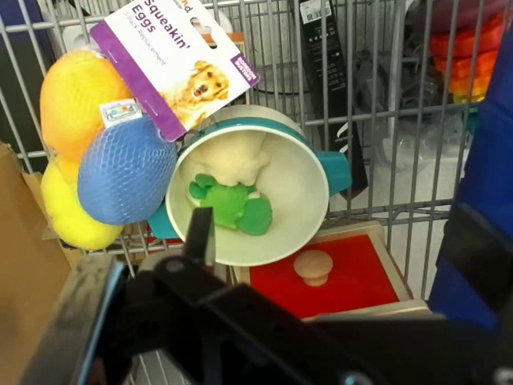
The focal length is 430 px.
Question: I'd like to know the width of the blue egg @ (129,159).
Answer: 5.7 cm

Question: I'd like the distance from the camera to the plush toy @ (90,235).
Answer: 32.3 cm

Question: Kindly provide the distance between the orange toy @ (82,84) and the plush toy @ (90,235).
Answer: 11.4 cm

